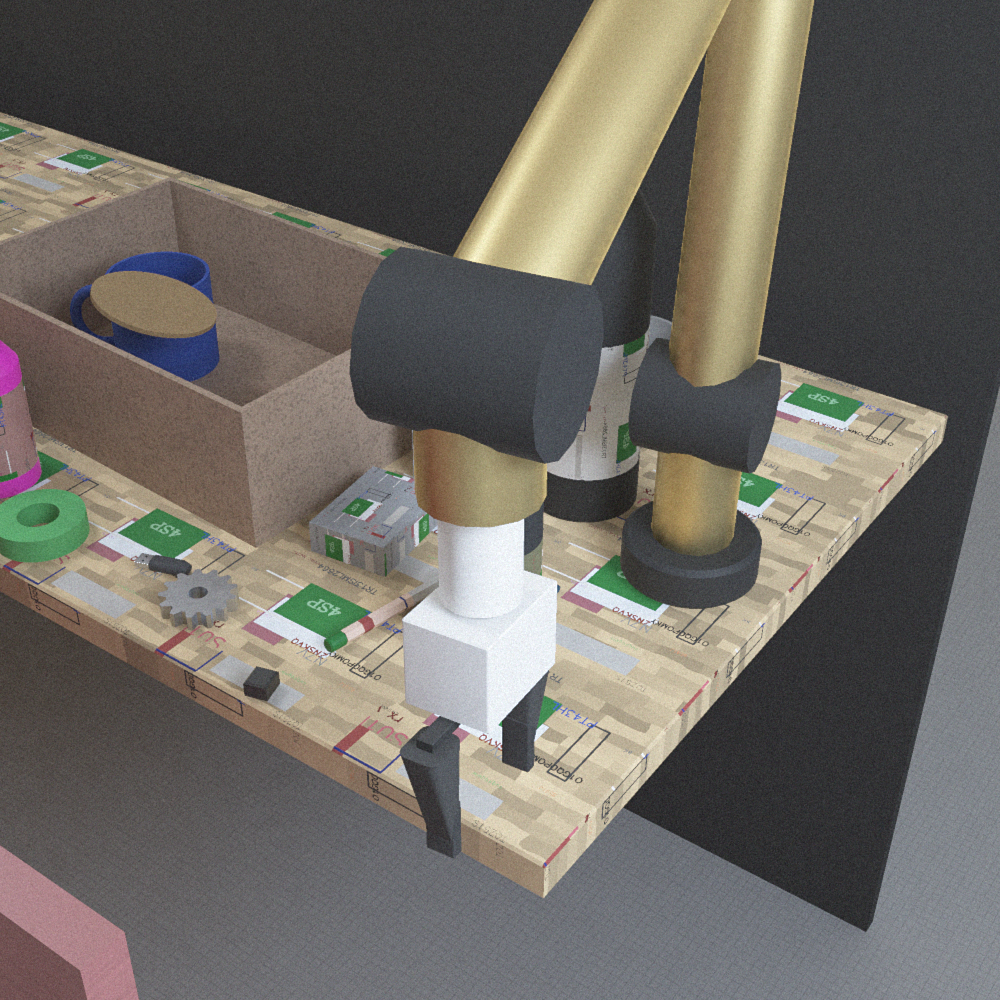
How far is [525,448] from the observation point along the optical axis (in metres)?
0.59

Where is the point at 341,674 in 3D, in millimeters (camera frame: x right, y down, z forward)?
(-108, 119, 976)

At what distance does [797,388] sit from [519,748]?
25.14 inches

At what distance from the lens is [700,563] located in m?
1.02

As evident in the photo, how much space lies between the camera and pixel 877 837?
1.69m

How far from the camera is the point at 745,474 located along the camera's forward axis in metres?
1.19

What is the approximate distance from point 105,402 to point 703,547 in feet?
1.59

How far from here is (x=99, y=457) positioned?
1.19m

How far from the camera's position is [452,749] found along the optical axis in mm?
677

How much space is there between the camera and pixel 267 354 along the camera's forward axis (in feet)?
4.40

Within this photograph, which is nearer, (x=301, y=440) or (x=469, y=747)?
(x=469, y=747)

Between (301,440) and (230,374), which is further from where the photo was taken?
(230,374)

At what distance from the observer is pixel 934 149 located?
1.26 metres

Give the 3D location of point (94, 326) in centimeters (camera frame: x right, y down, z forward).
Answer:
(-38.9, -16.6, 137.4)

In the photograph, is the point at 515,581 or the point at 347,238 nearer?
the point at 515,581

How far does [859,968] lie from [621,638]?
0.93 meters

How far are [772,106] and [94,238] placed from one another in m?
0.71

